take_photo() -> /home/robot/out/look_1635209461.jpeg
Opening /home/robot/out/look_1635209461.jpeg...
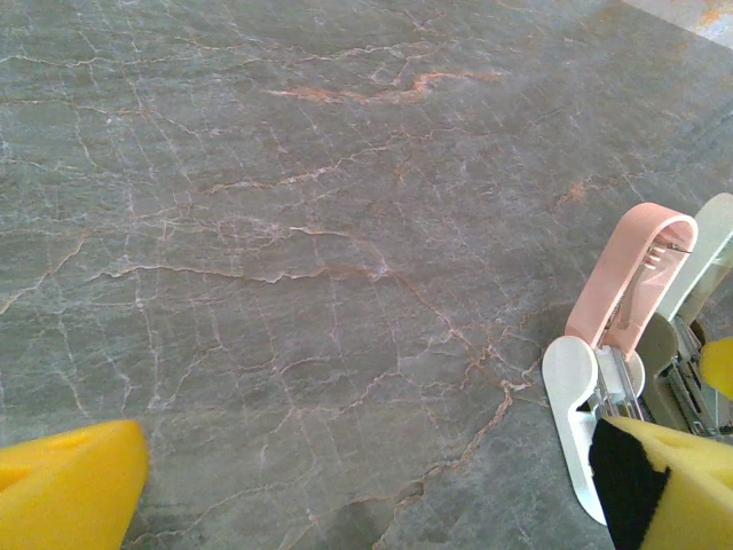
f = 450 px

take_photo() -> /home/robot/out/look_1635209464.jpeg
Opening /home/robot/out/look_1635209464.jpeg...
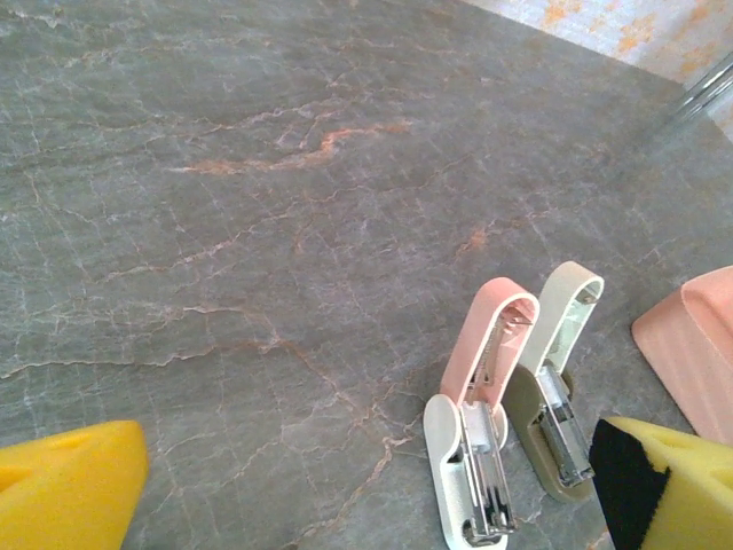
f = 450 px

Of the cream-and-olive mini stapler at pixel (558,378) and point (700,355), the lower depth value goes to the cream-and-olive mini stapler at pixel (558,378).
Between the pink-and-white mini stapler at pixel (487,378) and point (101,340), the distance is 16 centimetres.
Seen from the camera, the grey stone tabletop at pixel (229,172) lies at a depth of 24 centimetres.
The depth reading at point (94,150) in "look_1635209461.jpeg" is 16 centimetres.
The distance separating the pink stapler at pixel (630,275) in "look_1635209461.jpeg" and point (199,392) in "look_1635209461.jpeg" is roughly 15 centimetres.
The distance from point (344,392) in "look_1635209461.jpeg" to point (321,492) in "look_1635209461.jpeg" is 3 centimetres.
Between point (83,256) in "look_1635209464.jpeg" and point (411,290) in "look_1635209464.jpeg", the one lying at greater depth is point (411,290) in "look_1635209464.jpeg".
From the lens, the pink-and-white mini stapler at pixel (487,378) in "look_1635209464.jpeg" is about 20 centimetres away.
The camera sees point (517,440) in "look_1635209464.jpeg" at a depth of 22 centimetres.
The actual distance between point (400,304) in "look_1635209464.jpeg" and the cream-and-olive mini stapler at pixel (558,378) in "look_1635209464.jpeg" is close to 9 centimetres.
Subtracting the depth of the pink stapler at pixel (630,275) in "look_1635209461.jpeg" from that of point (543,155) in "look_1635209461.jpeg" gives 12 centimetres.
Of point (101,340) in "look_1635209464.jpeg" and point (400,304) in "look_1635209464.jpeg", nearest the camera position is point (101,340) in "look_1635209464.jpeg".
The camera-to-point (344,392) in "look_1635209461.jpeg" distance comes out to 15 centimetres.
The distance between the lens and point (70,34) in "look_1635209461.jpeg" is 18 centimetres.
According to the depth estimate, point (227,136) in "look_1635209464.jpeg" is 25 centimetres from the camera.
